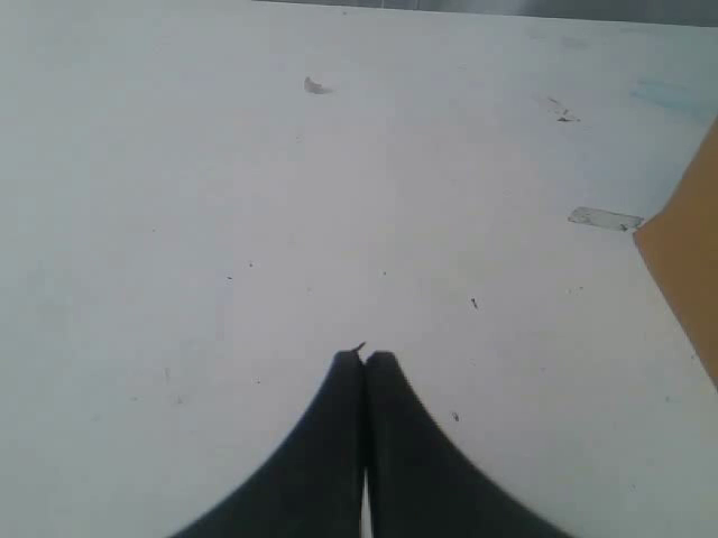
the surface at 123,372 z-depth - 0.258 metres.
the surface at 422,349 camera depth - 0.285 metres.
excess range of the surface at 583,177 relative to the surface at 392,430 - 0.336 metres.
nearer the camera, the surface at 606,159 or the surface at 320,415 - The surface at 320,415.
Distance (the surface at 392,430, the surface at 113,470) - 0.184 metres.
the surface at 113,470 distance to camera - 0.224 metres.
